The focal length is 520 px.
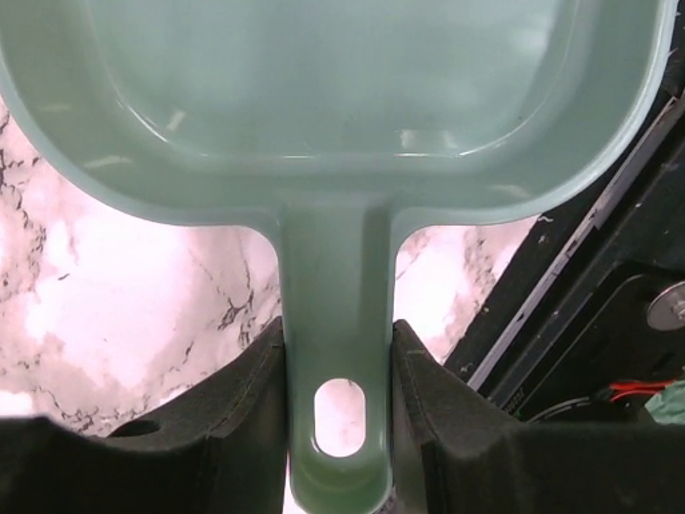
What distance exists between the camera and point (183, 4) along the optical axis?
0.397ft

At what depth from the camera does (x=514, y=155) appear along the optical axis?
0.13 metres

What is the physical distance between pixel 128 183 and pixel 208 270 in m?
0.08

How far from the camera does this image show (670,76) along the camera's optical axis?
0.17 m

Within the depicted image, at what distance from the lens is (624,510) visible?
3.0 cm

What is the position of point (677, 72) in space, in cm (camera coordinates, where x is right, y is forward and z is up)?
(11.3, 17.2, 6.2)

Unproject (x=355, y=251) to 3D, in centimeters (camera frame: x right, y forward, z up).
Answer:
(0.3, 11.5, 0.1)

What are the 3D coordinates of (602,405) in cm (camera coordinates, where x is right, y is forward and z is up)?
(13.2, 25.6, -7.5)

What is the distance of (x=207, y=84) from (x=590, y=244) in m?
0.17

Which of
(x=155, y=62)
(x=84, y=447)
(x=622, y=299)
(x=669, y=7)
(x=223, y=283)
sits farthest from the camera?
(x=622, y=299)

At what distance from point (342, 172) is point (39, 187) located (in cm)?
10.6

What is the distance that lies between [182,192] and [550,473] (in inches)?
4.05

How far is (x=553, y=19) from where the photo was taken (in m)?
0.13

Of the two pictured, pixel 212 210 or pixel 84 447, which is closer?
pixel 84 447

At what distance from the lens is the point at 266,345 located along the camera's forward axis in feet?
0.40

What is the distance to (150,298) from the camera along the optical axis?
0.664ft

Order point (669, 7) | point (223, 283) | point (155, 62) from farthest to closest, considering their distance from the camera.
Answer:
1. point (223, 283)
2. point (155, 62)
3. point (669, 7)

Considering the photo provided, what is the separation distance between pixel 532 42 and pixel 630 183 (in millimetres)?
102

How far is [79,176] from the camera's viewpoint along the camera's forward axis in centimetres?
10.9

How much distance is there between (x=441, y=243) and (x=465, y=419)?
0.415 ft

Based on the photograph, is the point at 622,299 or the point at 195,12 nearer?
the point at 195,12

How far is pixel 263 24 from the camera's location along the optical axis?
12.3 cm
